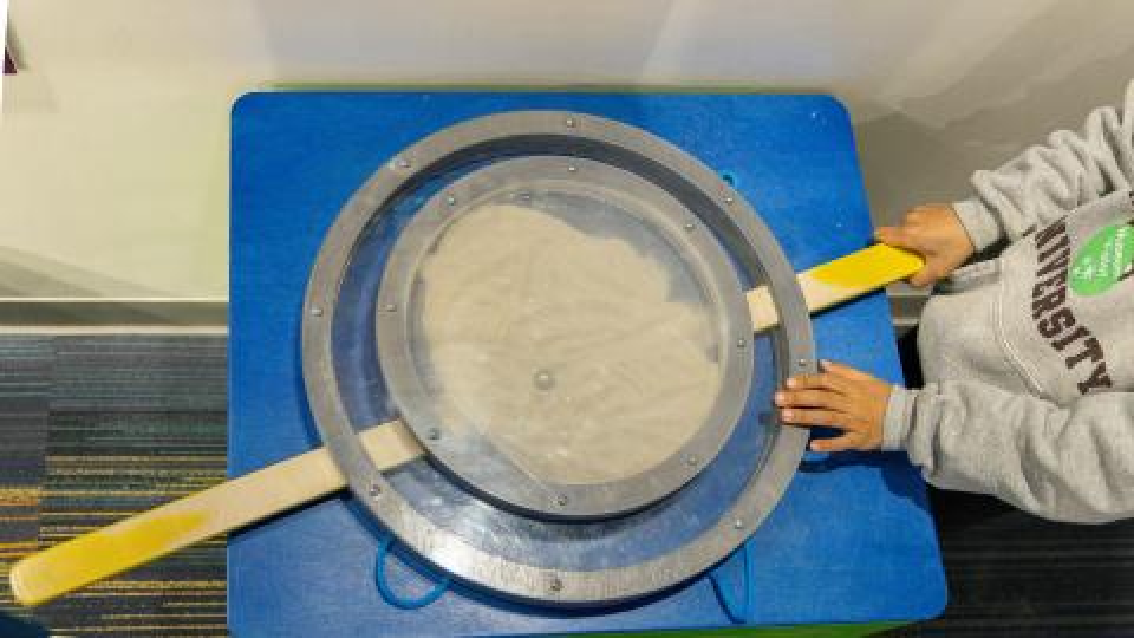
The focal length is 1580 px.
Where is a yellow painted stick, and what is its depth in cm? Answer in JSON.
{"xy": [322, 466], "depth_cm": 178.1}
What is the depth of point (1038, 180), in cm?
202.8
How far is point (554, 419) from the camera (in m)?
1.832
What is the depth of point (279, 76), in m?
2.066
